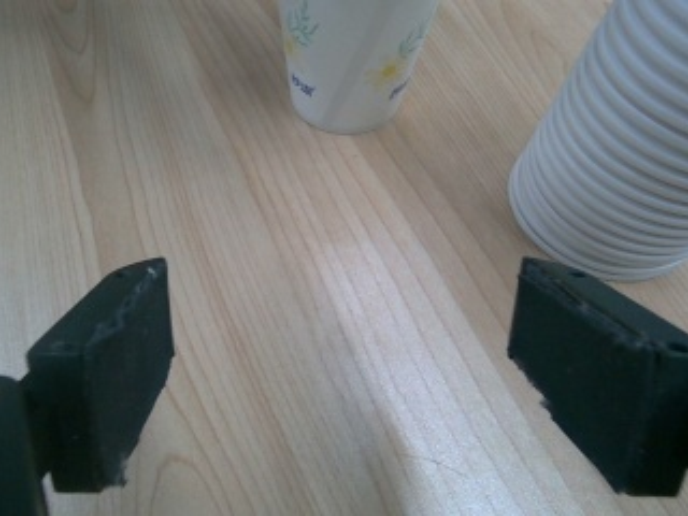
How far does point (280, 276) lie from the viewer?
0.18m

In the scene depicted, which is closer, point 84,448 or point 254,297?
point 84,448

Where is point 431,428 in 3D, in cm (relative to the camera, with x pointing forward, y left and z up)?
(15.4, -2.8, -5.5)

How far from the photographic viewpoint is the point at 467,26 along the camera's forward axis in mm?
263

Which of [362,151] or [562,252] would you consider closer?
[562,252]

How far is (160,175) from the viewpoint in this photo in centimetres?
19.7

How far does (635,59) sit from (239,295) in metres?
0.14

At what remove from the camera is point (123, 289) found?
78 millimetres

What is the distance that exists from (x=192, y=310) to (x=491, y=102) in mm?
171

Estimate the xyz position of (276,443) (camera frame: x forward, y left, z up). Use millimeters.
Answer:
(147, 22, -59)

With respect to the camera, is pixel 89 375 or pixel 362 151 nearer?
pixel 89 375

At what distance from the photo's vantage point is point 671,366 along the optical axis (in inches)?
2.57

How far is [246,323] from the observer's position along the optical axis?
0.546 ft

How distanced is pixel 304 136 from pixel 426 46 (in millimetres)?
92

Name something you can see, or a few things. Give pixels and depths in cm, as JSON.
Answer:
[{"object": "flower-printed cup", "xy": [357, 59], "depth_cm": 17.6}]

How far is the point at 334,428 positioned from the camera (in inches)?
5.94

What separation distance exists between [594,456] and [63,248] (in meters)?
0.18

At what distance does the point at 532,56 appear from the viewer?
0.25 metres
